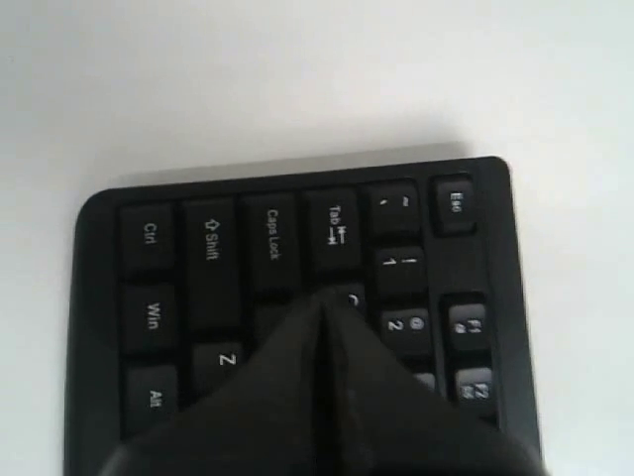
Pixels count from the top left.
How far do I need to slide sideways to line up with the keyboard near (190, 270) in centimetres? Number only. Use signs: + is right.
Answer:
-3.9
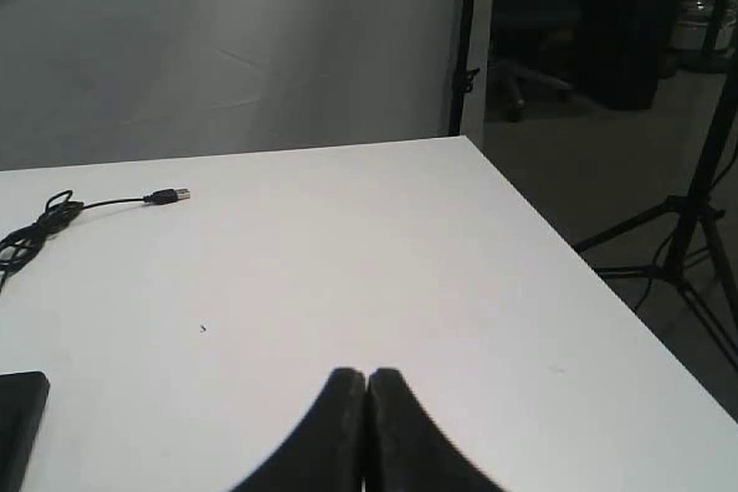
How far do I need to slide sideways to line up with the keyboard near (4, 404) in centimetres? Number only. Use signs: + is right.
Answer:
-18.0
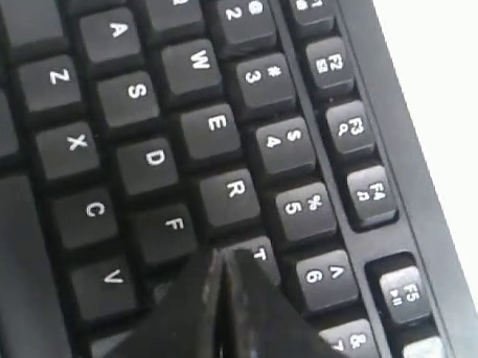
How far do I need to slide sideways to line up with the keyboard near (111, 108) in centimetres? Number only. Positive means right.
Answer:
-2.9
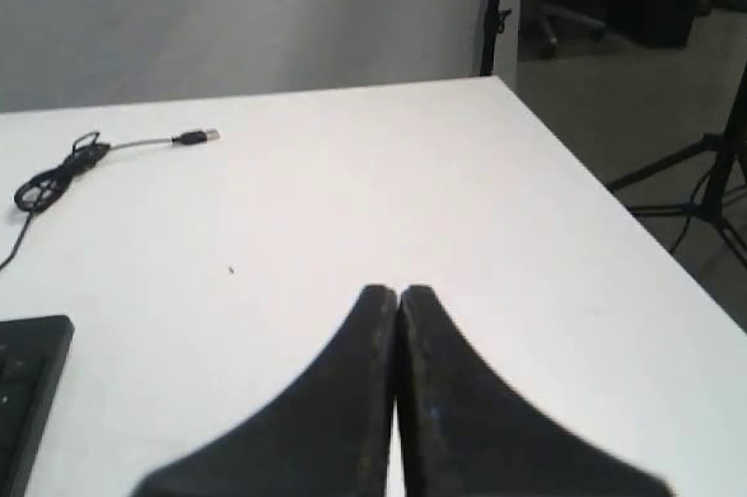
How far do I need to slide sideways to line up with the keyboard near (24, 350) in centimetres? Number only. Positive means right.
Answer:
-18.1
